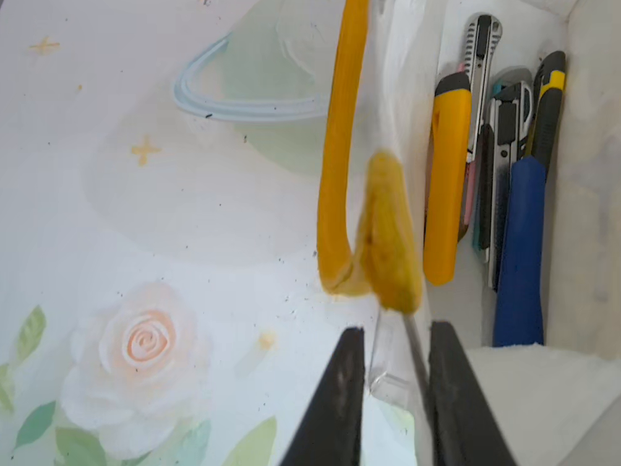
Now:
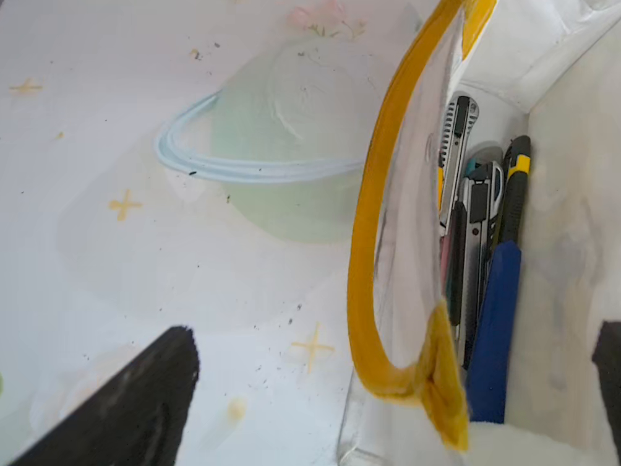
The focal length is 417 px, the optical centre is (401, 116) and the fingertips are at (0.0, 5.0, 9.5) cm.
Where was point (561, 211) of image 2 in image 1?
[607, 113]
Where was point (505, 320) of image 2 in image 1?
[532, 232]
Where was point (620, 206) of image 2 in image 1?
out of view
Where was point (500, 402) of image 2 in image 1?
[536, 324]
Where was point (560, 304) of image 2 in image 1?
[606, 212]
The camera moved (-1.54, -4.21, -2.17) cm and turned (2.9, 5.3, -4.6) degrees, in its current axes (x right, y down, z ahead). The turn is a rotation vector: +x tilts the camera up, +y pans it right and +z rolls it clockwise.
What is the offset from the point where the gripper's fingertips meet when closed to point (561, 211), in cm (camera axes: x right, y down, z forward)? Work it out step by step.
Same point in image 1: (607, 113)
Lens distortion: small, but non-square pixels can throw off triangulation
Depth by eye ≈ 31.9 cm
Right of the camera ≈ 12.3 cm
Down from the camera ≈ 6.8 cm
Offset = (right, down, depth) - fingertips = (12.3, 6.8, 31.9) - (0.0, 5.0, 9.5) = (12.3, 1.8, 22.4) cm
Between the fingers? no
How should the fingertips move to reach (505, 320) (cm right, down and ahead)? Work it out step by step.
Same point in image 1: (532, 232)
Lens distortion: small, but non-square pixels can throw off triangulation
Depth by eye ≈ 31.7 cm
Right of the camera ≈ 7.9 cm
Down from the camera ≈ 14.5 cm
Offset = (right, down, depth) - fingertips = (7.9, 14.5, 31.7) - (0.0, 5.0, 9.5) = (7.9, 9.5, 22.2) cm
Between the fingers? no
